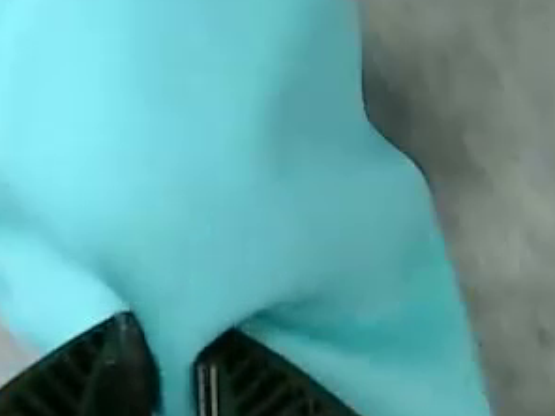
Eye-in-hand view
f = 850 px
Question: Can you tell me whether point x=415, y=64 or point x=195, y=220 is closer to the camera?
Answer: point x=195, y=220

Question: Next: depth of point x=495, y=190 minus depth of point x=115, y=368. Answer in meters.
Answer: 0.140 metres

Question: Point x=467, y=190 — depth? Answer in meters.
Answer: 0.259 metres

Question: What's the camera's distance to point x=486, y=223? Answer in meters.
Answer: 0.260 metres

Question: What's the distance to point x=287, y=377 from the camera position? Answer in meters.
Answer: 0.115 metres

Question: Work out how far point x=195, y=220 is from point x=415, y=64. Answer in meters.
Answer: 0.143 metres

